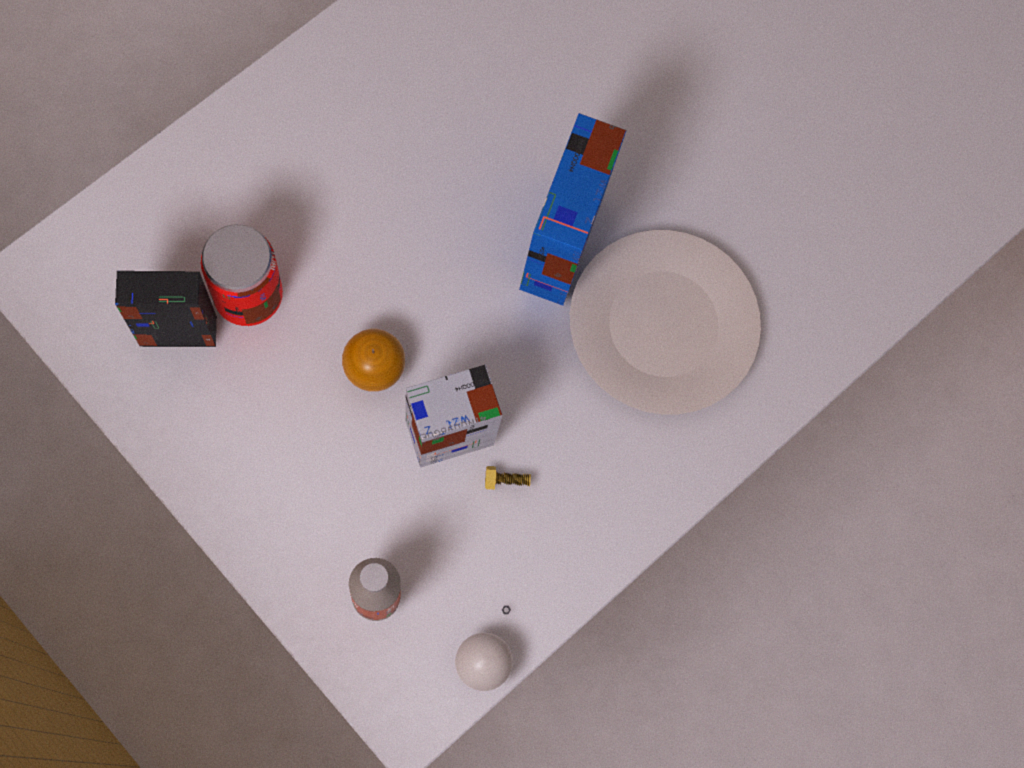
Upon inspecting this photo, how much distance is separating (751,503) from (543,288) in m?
1.05

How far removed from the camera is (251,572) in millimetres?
1838

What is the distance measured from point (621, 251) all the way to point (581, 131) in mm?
222

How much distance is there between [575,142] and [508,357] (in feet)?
0.97

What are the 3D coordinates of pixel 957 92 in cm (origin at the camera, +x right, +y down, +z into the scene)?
(59.1, -38.7, 206.2)

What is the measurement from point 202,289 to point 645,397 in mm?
550

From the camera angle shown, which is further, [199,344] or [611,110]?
[611,110]

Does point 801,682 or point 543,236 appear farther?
point 801,682

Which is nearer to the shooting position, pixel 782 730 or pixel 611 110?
pixel 611 110

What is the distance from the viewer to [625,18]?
2055 millimetres

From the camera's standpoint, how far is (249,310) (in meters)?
1.85

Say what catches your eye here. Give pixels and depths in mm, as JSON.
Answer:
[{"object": "jar", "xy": [242, 275], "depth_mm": 1779}, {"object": "box", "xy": [571, 208], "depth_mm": 1758}]

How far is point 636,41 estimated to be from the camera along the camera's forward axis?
6.717 feet

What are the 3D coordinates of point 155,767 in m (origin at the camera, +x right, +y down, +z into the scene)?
(-0.605, 0.651, 2.641)

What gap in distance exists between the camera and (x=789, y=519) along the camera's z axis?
9.278 ft

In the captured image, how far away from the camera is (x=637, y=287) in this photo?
1957 mm

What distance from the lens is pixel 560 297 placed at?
6.304 feet

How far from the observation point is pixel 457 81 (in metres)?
2.02
